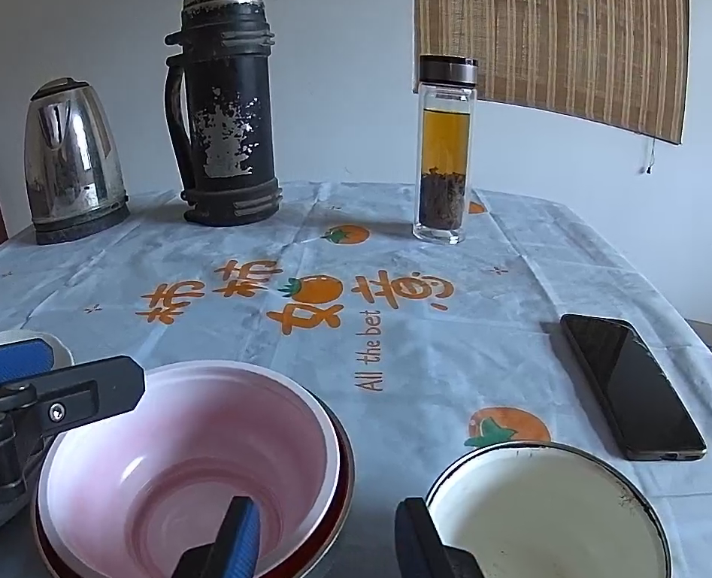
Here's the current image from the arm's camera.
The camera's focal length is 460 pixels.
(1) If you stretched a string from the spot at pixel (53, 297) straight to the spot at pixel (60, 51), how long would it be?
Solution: Around 6.4 ft.
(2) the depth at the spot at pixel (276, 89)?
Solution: Around 5.6 ft.
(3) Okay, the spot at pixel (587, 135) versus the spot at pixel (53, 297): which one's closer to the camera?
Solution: The spot at pixel (53, 297).
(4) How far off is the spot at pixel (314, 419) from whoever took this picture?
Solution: Around 0.6 ft.
